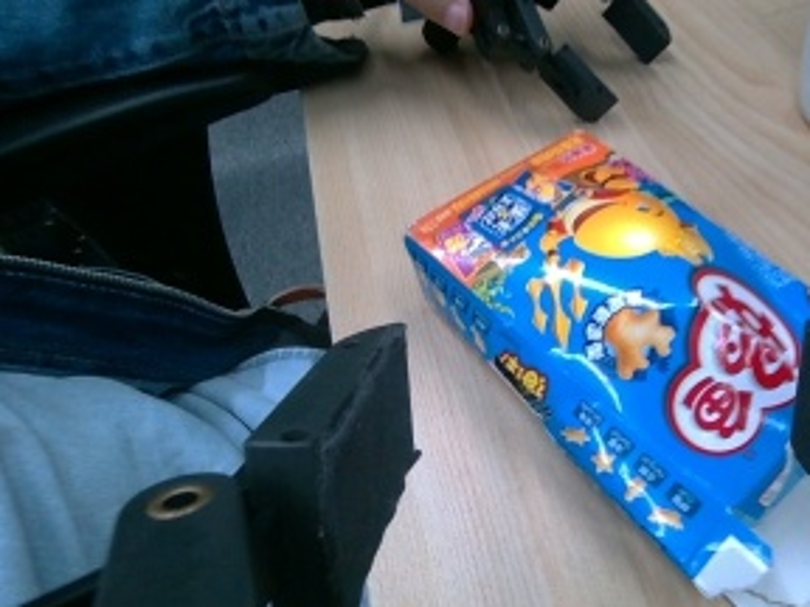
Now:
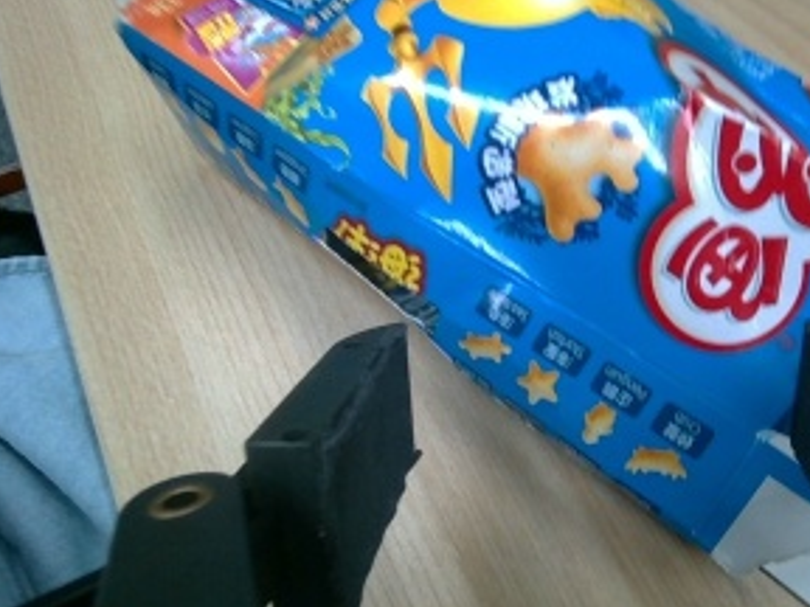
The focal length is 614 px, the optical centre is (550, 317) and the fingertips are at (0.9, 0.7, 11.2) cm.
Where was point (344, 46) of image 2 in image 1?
[520, 258]
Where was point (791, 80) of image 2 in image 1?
[801, 288]
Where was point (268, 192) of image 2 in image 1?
[465, 331]
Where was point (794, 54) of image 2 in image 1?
out of view
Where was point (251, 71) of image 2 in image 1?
[469, 267]
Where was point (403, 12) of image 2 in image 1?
[554, 242]
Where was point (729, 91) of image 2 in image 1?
[745, 298]
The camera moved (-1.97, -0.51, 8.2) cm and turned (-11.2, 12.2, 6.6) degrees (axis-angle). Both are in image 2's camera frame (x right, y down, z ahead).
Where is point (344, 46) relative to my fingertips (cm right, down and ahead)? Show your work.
Same point in image 1: (520, 258)
Lens distortion: small
Corrected for the turn = (520, 258) rotated by (11.2, -12.2, -6.6) degrees = (367, 140)
Parallax in y = 140 − 46 = 94 px
Pixels from centre = 140 − 317 = -177 px
Depth = (focal length × move down − pixels from centre × move ahead) ÷ parallax = (614 × (-0.51) − (-177) × 8.2) ÷ 94 = (-313.14 − (-1451.4)) ÷ 94 = 1138.26 ÷ 94 = 12.1 cm
Right of the camera = (x − centre x) × depth ÷ focal length = (344 − 550) × 12.1 ÷ 614 = -4.1 cm
Down from the camera = (y − centre y) × depth ÷ focal length = (46 − 317) × 12.1 ÷ 614 = -5.3 cm
From the fingertips = (right, down, depth) − fingertips = (-4.1, -5.3, 12.1) − (0.9, 0.7, 11.2) = (-5.0, -6.0, 0.9) cm
Between the fingers? no
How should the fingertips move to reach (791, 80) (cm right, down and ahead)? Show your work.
Same point in image 1: (801, 288)
Lens distortion: small
Corrected for the turn = (801, 288) rotated by (11.2, -12.2, -6.6) degrees = (652, 150)
Parallax in x = 652 − 791 = -139 px
Pixels from centre = 652 − 550 = 102 px
Depth = (focal length × move right − pixels from centre × move ahead) ÷ parallax = (614 × (-1.97) − 102 × 8.2) ÷ (-139) = (-1209.58 − 836.4) ÷ (-139) = -2045.98 ÷ (-139) = 14.7 cm
Right of the camera = (x − centre x) × depth ÷ focal length = (791 − 550) × 14.7 ÷ 614 = 5.8 cm
Down from the camera = (y − centre y) × depth ÷ focal length = (80 − 317) × 14.7 ÷ 614 = -5.7 cm
From the fingertips = (right, down, depth) − fingertips = (5.8, -5.7, 14.7) − (0.9, 0.7, 11.2) = (4.9, -6.4, 3.5) cm
Between the fingers? no
